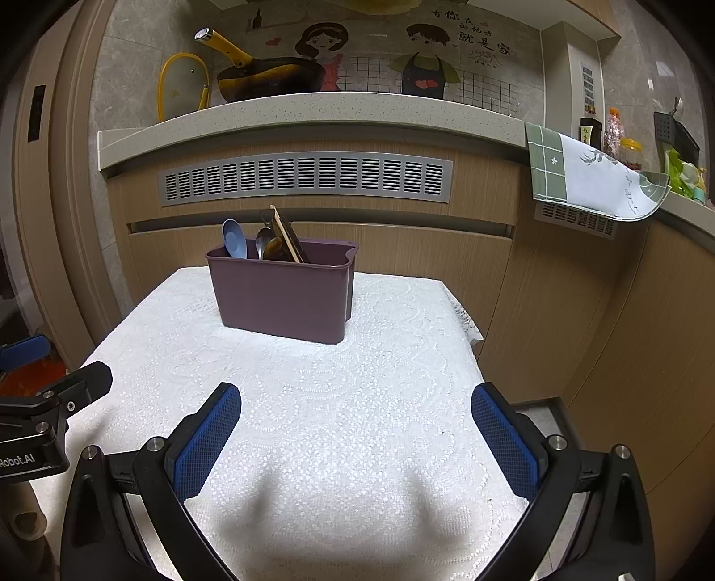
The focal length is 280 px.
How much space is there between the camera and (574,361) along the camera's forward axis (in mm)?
643

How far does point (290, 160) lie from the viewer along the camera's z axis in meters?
0.432

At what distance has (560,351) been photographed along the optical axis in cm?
62.2

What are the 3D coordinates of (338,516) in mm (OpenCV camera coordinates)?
(-13, 158, 158)

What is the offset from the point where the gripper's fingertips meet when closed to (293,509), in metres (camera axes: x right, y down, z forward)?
(-0.049, 0.119, 0.031)

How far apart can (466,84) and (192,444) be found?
3.916ft

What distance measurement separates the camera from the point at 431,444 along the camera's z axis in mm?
218

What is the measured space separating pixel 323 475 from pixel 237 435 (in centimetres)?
8.8

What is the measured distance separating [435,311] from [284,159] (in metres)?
0.367

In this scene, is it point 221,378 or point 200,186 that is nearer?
point 221,378

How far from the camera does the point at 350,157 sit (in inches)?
16.86

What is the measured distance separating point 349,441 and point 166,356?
0.842 feet

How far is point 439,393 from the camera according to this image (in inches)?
10.70

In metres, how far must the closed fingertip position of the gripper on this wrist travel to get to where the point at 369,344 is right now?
0.215

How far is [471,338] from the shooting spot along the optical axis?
51.5 cm

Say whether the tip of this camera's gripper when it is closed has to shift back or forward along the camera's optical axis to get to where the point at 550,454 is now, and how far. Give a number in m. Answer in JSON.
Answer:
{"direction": "back", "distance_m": 0.072}

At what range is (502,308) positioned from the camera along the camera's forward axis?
0.560m

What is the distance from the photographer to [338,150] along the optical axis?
16.65 inches

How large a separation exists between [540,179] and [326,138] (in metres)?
0.383

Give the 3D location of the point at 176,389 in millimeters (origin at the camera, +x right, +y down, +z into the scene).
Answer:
(-201, 96, 249)

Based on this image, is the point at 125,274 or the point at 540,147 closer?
the point at 540,147

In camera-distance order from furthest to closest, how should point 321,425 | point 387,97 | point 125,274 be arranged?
point 125,274 > point 387,97 > point 321,425

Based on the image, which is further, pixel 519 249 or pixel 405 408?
pixel 519 249

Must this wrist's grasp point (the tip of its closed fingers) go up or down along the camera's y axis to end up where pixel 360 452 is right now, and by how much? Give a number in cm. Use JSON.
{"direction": "down", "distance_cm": 9.1}

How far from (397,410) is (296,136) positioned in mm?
451

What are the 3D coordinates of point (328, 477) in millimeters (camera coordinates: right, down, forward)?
(-22, 140, 189)

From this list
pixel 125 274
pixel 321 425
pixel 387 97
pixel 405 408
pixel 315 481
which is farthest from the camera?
pixel 125 274
